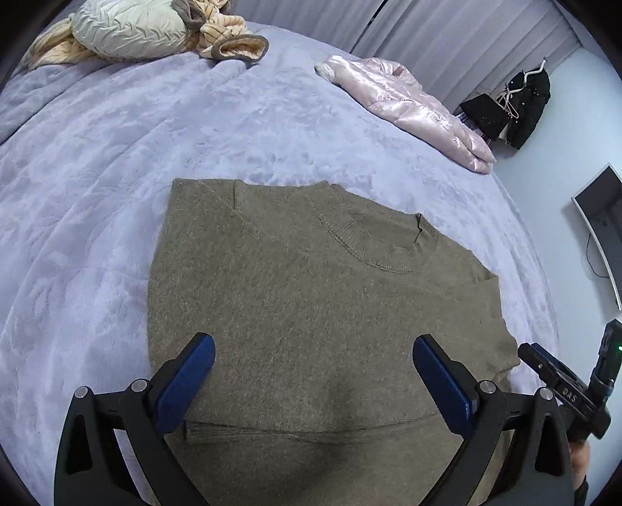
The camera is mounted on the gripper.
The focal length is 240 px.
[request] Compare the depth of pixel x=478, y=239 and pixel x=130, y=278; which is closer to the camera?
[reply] pixel x=130, y=278
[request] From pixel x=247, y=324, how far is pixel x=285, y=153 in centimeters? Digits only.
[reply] 20.2
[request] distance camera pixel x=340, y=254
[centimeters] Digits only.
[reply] 21.4
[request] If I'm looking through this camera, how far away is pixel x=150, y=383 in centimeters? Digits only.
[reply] 6.3
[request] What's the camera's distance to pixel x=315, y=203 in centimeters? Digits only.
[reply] 23.0
